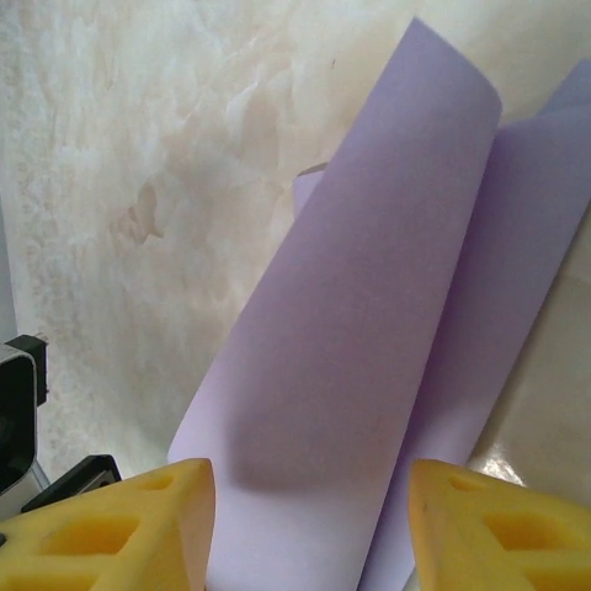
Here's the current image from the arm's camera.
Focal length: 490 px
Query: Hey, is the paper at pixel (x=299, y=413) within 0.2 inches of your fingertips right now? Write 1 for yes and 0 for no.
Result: 0
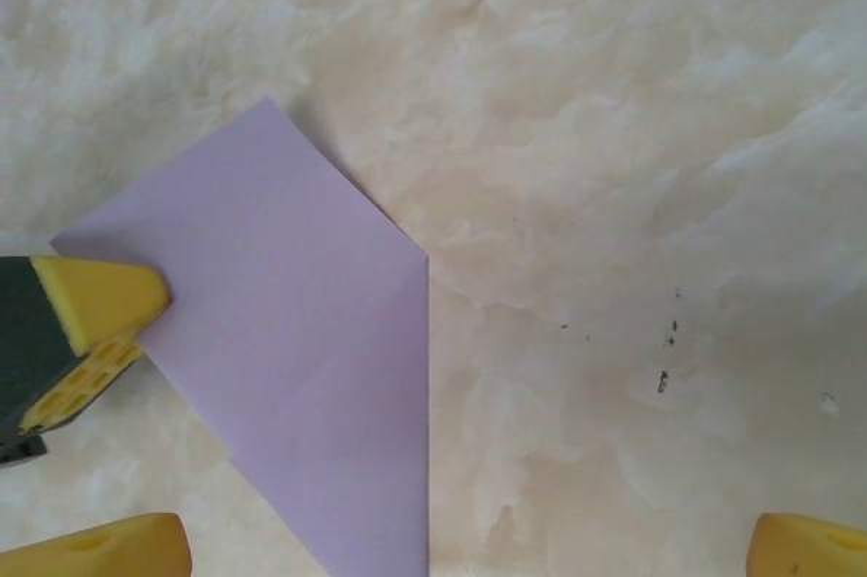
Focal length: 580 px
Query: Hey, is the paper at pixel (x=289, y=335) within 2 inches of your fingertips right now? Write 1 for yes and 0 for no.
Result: 0
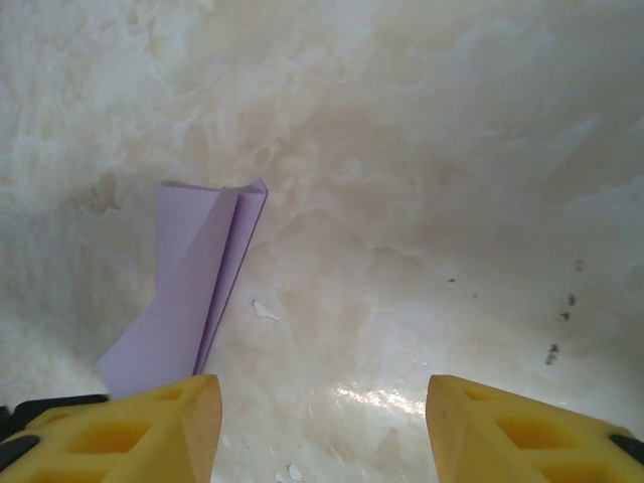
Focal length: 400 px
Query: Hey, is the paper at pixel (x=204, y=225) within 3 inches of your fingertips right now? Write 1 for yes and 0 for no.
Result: 0
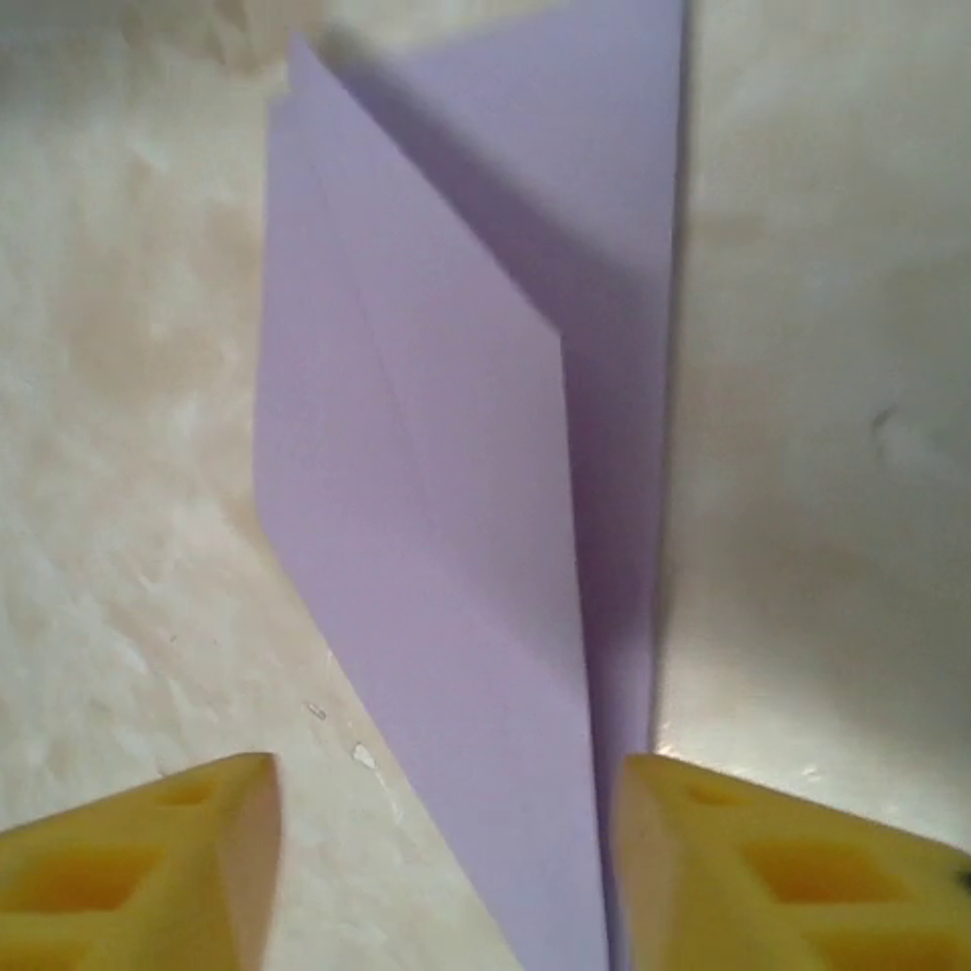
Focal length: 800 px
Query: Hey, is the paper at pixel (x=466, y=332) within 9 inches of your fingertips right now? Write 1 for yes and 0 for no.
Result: 1
